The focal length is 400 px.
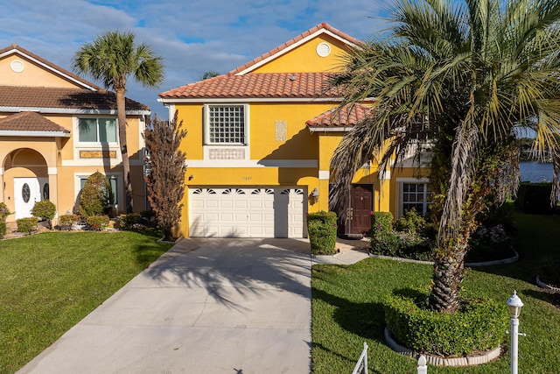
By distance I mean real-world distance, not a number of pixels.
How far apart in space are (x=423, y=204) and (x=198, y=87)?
10.4m

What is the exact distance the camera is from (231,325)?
8117mm

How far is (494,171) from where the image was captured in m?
6.76

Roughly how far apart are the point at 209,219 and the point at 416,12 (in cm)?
1227

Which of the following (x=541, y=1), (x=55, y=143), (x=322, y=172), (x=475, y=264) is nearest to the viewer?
(x=541, y=1)

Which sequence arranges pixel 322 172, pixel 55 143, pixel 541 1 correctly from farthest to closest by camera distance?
pixel 55 143, pixel 322 172, pixel 541 1

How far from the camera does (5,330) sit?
7867mm

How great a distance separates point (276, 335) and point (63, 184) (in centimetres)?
1598

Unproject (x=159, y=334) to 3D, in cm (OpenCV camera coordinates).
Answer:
(-232, 284, 774)

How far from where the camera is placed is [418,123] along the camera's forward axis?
7.47 m

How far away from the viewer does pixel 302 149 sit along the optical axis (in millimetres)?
16094

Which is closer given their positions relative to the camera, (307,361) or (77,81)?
(307,361)

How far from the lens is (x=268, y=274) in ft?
37.9

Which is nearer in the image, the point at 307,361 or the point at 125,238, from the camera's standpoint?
the point at 307,361

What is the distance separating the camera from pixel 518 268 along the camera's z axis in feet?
38.0

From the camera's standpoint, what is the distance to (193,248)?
1485 cm

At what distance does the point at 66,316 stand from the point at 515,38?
32.3ft

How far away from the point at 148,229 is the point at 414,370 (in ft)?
45.4

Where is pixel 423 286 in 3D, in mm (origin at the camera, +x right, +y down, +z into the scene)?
(2936, 2035, 8180)

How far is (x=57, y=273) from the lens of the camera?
11453 mm

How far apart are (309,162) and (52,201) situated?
12260 mm

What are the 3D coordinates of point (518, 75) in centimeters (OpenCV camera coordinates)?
(349, -163, 588)

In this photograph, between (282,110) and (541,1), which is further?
(282,110)
